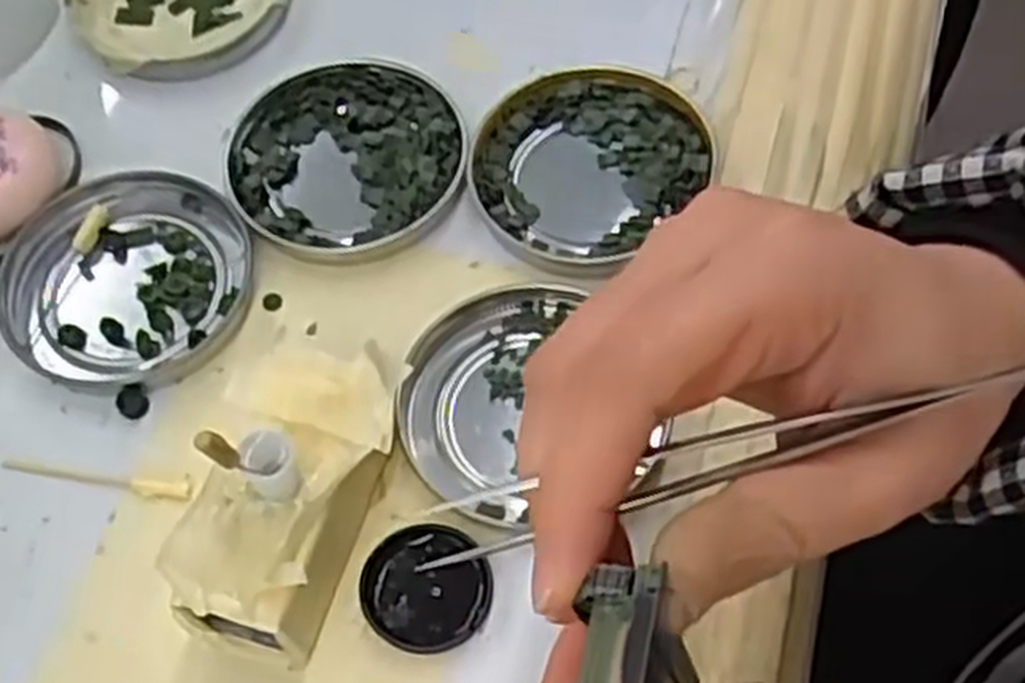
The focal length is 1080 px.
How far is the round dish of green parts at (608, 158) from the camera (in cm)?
35.7
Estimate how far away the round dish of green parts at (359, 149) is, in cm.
36.4
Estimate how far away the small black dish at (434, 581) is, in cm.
30.0
